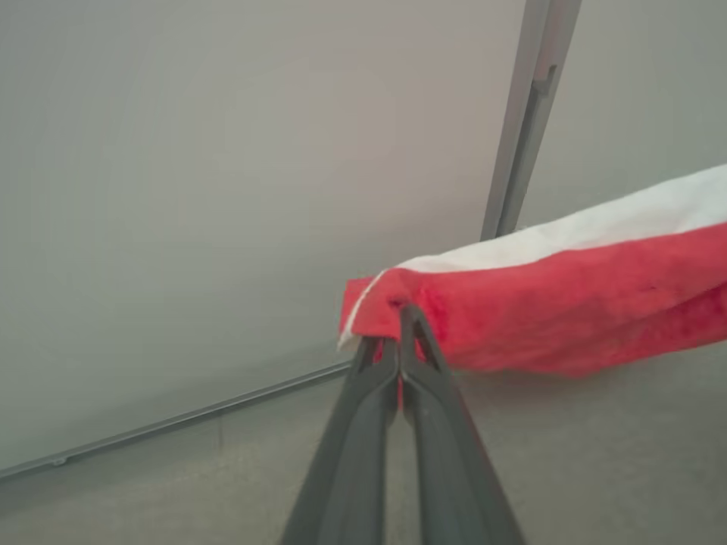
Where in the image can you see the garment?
[603,302]

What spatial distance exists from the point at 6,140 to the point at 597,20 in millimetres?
472

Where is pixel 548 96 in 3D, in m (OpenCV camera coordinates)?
(0.187, -0.179, 0.356)

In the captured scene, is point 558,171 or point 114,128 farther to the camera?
point 558,171

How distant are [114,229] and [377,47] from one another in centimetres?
25.2

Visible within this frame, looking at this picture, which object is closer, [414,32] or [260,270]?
[414,32]

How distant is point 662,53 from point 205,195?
0.468 meters

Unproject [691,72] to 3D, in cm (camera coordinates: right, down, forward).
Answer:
(36.4, -22.4, 36.4)

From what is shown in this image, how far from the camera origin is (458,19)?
0.276m

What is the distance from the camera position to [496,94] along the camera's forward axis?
33.0cm

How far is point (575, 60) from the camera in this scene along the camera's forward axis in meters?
0.336

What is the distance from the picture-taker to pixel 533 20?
302 millimetres

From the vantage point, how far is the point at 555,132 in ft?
1.271

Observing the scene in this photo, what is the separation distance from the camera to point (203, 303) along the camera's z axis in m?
0.401

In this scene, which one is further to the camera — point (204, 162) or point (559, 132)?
point (559, 132)

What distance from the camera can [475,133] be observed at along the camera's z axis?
35.4 cm

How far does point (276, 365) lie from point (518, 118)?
1.347 feet

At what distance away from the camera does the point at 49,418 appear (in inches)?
17.99
